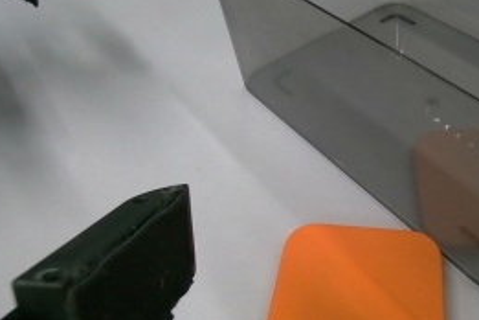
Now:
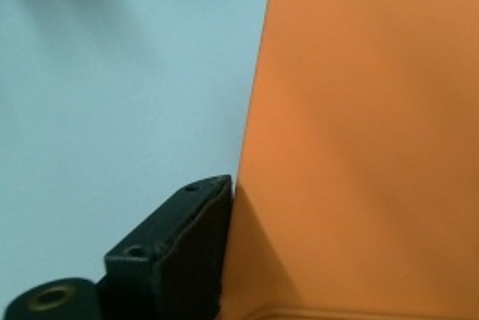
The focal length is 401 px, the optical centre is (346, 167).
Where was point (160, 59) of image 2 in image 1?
[85, 216]
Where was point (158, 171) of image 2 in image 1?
out of view
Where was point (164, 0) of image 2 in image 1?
[95, 163]
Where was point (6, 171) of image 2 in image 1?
out of view
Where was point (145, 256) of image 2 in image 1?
on the gripper
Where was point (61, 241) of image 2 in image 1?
out of view
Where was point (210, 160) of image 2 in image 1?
hidden
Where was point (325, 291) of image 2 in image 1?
out of view
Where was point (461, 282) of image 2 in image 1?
out of view
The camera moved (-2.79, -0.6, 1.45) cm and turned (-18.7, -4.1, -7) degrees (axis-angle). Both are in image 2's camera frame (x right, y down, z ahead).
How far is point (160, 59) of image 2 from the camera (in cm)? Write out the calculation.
Match in image 1: (85, 216)
Lens distortion: small
Without the rotation = (85, 216) rotated by (18.7, 4.1, 7) degrees = (122, 54)
Disparity in x = 122 - 160 = -38 px
Pixels from centre = 122 - 346 = -224 px
Depth = (focal length × move right - pixels from centre × move ahead) / disparity = (401 × (-2.79) - (-224) × 1.45) / (-38) = (-1118.79 - (-324.8)) / (-38) = -793.99 / (-38) = 20.9 cm
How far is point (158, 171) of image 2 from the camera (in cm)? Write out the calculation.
Match in image 1: out of view, so can't triangulate
Depth by eye ≈ 18.4 cm
